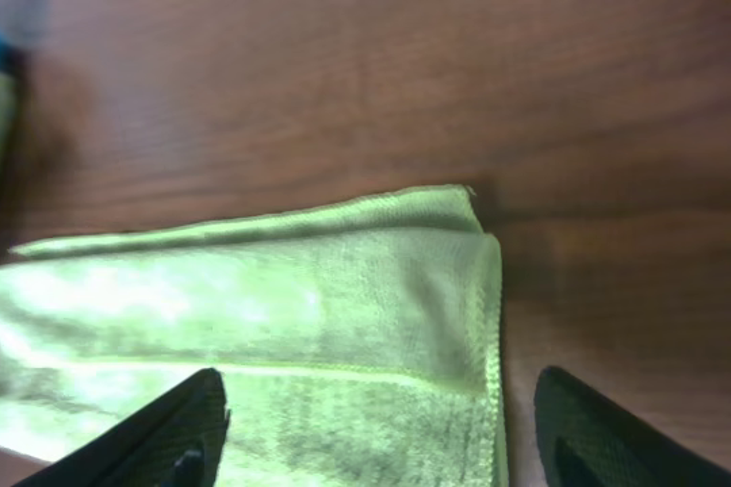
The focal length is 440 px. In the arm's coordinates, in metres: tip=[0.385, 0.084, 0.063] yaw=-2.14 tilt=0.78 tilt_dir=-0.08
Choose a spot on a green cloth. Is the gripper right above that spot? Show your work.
Green cloth: pixel (333, 299)
Spot straight below the gripper: (447, 384)
Error right in the picture ~ -0.043 m
Error up in the picture ~ 0.030 m
Picture right, in the arm's axes = (cos(yaw), sin(yaw)) = (cos(-2.14), sin(-2.14)) = (-0.539, -0.842)
Picture up, in the arm's axes = (-sin(yaw), cos(yaw)) = (0.842, -0.539)
Move = error right * picture right + error up * picture up = -0.043 * (-0.539, -0.842) + 0.030 * (0.842, -0.539) = (0.048, 0.020) m
New position = tip + move = (0.385, 0.084) + (0.048, 0.020) = (0.433, 0.104) m
Length of the move = sqrt(0.048**2 + 0.020**2) = 0.052 m
Lined up (within 0.02 m)? 0.052 >= 0.02, so no
